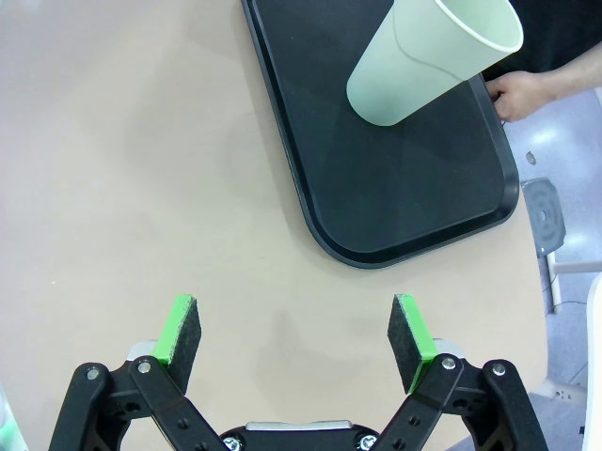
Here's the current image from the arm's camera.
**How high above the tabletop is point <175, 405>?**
approx. 7.7 inches

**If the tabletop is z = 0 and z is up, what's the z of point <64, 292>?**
approx. 0.0 inches

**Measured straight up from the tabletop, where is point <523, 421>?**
approx. 8.8 inches

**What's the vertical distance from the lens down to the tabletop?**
approx. 11.0 inches

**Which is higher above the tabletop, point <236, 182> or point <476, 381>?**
point <476, 381>

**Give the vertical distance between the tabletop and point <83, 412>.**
approx. 7.7 inches

